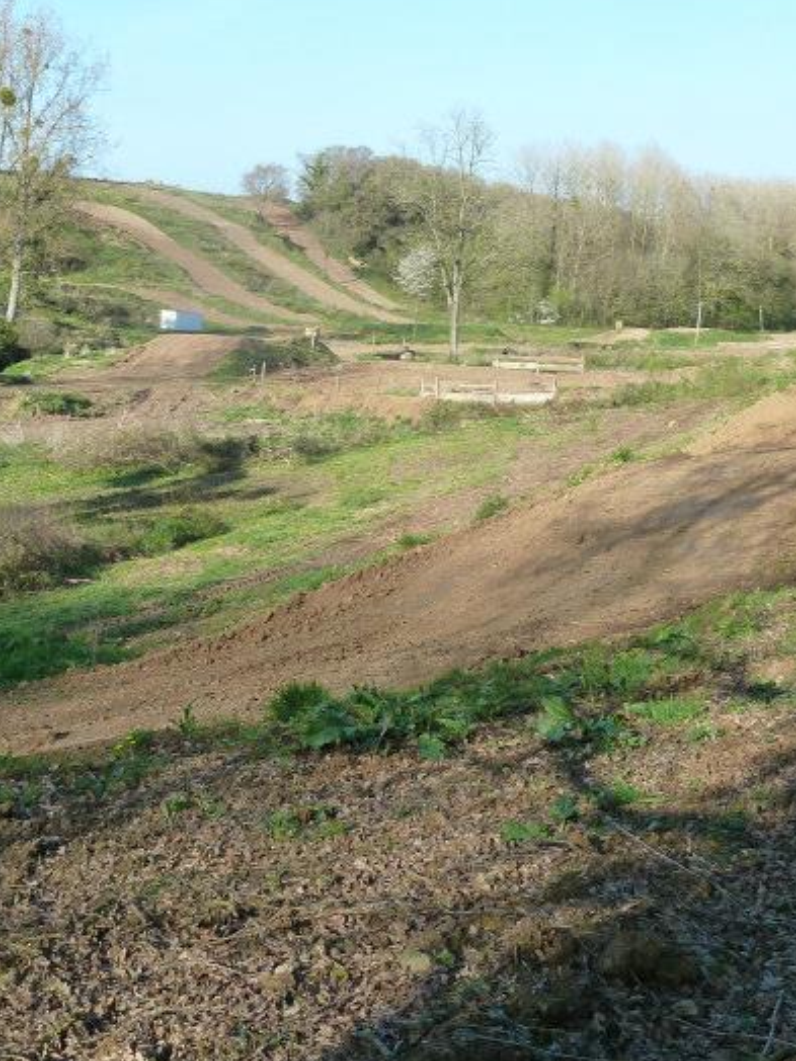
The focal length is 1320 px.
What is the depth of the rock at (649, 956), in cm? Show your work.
Endpoints: (597, 958), (701, 966)
True size ≈ 32.7 cm
Size in pixels = √((701 − 597)² + (966 − 958)²) = 104 px
Depth = focal length × true size ÷ size in pixels = 1320 × 32.7 ÷ 104 = 415.0 cm
